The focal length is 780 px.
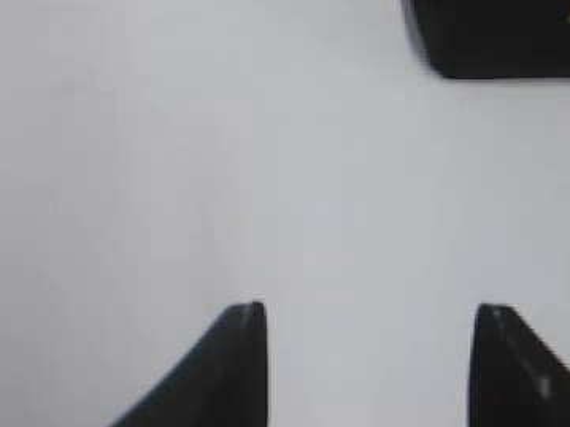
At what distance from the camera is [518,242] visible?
14.21 inches

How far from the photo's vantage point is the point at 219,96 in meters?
0.374

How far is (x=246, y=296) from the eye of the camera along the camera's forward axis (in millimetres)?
347

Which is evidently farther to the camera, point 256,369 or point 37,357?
point 37,357

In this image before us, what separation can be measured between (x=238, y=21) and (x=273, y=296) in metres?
0.139

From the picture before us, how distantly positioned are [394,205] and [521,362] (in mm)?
269

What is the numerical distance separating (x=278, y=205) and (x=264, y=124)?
0.041 meters

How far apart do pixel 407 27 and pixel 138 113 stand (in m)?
0.144

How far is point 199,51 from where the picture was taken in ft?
1.248

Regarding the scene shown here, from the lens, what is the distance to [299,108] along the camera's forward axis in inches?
14.76

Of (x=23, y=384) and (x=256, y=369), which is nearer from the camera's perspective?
(x=256, y=369)

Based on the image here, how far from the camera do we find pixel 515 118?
0.383 m

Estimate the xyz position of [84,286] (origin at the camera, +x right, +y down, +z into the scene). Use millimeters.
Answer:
(-84, 30, 344)

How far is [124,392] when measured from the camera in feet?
1.087

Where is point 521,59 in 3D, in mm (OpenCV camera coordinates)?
(115, -75, 368)

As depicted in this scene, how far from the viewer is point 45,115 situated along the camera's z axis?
0.364 meters

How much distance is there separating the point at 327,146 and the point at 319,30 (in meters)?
0.065

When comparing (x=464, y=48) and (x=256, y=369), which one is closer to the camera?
(x=256, y=369)

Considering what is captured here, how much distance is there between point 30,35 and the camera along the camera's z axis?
37.6 centimetres

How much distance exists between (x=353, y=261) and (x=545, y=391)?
0.266m

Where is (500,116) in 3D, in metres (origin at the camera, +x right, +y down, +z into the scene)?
(0.109, -0.049, 0.382)
